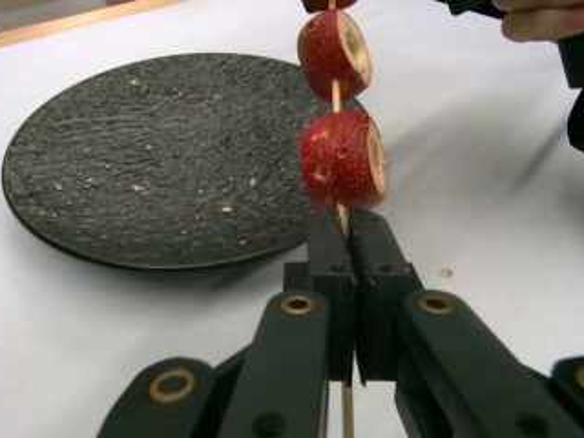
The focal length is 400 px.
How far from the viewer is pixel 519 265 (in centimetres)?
20.2

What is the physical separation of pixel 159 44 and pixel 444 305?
1.244ft

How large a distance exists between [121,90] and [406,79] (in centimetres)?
22.9

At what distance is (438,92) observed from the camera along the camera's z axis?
0.325 m

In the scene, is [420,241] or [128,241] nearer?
[128,241]

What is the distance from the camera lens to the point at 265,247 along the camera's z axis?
0.179 m

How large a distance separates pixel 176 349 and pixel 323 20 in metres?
0.137

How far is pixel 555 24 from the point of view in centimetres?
16.7

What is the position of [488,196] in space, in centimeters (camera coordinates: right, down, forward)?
(12.0, -1.4, 23.8)

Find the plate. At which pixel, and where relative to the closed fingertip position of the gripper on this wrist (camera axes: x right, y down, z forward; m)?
(125, 154), offset (-0.112, -0.046, 0.125)

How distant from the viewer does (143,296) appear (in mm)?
184

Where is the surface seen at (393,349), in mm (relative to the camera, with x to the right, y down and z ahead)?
(20, 26, 78)

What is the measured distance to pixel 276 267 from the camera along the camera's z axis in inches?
7.76

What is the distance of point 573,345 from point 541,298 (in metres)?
0.025

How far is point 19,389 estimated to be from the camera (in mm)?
154

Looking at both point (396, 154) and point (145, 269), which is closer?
point (145, 269)

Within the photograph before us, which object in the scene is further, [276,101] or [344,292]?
[276,101]

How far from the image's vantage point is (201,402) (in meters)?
0.055
